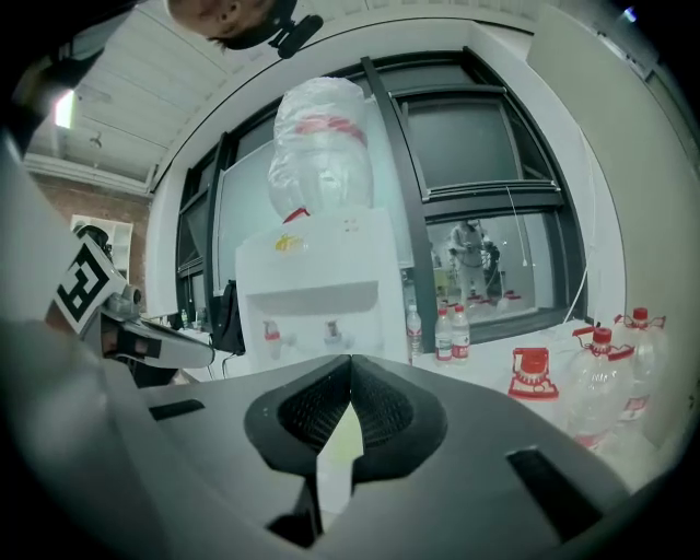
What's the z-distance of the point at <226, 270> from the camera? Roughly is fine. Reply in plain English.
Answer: The range from the camera to the point at <226, 270> is 127 cm.
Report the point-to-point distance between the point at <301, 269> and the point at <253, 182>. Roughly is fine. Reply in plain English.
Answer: The distance separating the point at <301, 269> and the point at <253, 182> is roughly 143 cm.
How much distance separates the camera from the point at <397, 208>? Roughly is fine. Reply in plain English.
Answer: From the viewpoint of this photo, the point at <397, 208> is 83 cm away.
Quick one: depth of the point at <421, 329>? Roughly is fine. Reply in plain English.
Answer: The range from the camera to the point at <421, 329> is 72 cm.
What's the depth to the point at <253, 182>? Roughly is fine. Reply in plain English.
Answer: Measured from the camera, the point at <253, 182> is 117 cm away.
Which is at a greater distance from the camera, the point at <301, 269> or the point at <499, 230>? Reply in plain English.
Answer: Seen from the camera, of the point at <301, 269> and the point at <499, 230> the further one is the point at <499, 230>.
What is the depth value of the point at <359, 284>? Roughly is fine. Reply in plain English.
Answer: From the viewpoint of this photo, the point at <359, 284> is 23 cm away.
